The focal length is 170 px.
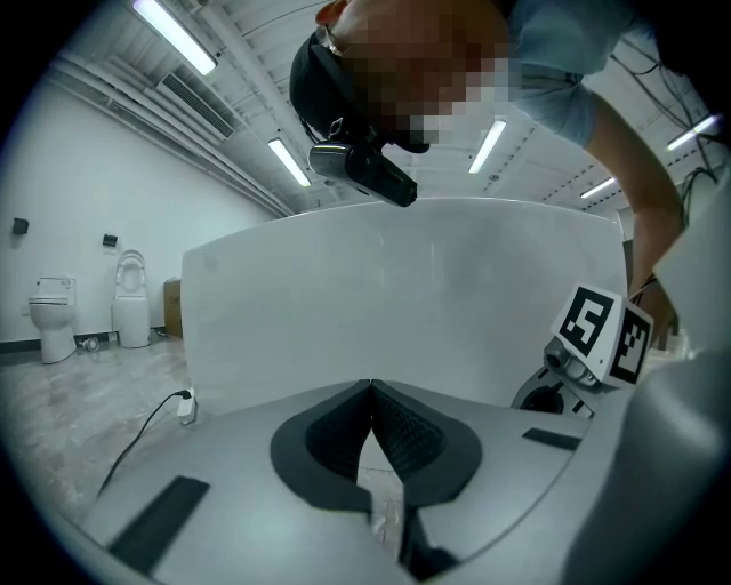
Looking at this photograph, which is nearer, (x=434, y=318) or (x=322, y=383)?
(x=434, y=318)

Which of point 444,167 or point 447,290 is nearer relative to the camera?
point 447,290

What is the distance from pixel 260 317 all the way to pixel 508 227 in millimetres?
556

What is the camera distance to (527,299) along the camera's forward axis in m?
0.265

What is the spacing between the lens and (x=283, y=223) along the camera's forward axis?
0.339 meters

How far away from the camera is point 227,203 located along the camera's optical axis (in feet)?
8.084

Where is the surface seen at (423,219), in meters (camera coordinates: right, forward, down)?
(0.098, 0.290, -0.133)

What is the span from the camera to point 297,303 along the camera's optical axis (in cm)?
34.4

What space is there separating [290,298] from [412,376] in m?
0.295

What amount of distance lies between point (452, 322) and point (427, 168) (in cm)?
377.1

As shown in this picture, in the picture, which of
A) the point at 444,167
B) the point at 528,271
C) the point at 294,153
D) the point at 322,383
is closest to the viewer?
the point at 528,271

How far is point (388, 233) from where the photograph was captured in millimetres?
303

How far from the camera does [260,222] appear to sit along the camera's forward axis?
11.094 feet

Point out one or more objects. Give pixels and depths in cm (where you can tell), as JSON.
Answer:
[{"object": "tub wall", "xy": [401, 298], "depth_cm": 30.7}, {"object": "plug", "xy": [185, 399]}]

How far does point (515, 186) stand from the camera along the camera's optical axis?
294.9 centimetres

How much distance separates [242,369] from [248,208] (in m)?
3.925

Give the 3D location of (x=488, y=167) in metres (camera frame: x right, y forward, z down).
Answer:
(2.427, 2.624, -2.568)

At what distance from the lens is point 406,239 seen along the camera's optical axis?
29.8 cm
